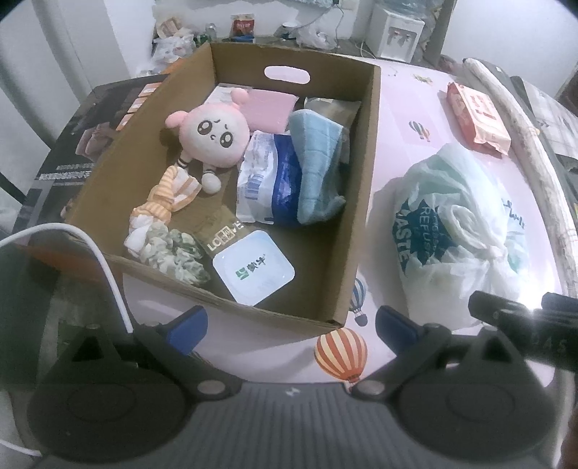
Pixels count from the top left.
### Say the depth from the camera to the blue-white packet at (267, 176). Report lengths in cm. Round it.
31 cm

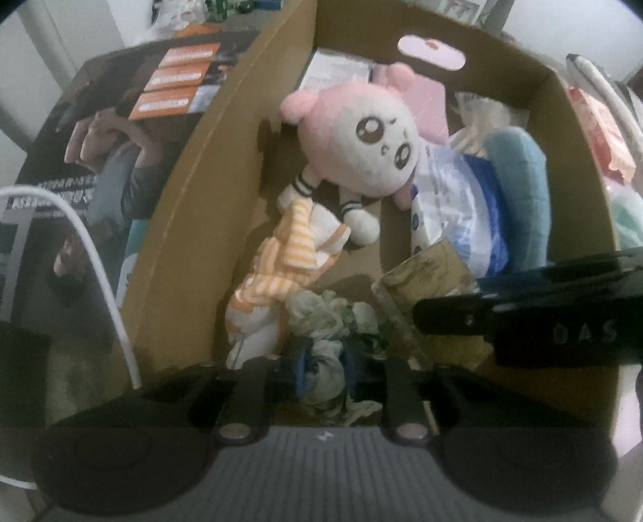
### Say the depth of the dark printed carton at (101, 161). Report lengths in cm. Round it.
30 cm

